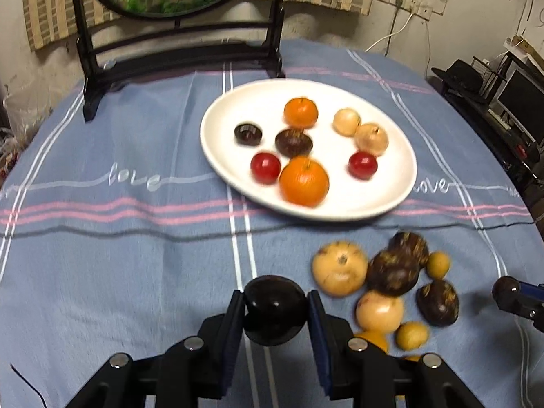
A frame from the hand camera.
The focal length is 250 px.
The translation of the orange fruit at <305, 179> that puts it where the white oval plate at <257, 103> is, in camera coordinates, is 1.9 in left, 5.2 in up and 4.1 in forward.
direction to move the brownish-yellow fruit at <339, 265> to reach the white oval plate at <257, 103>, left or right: left
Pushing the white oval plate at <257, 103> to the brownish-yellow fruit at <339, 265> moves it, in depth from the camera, closer
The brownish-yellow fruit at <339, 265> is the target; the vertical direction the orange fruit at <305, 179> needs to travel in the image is down.
